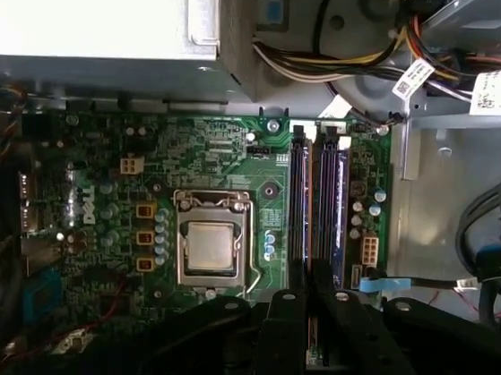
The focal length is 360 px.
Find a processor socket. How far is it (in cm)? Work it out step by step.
Pixel: (214, 217)
Edges: (213, 191), (213, 287)
Span in the image = 287 − 191 = 96 px
Actual span ≈ 6.6 cm
Distance = focal length × actual span / span in the image = 360 × 6.6 / 96 = 24.8 cm
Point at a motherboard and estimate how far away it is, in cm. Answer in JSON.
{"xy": [157, 214], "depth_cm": 23.1}
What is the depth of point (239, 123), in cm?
23.3
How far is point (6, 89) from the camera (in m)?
0.168
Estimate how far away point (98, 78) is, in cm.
13.5
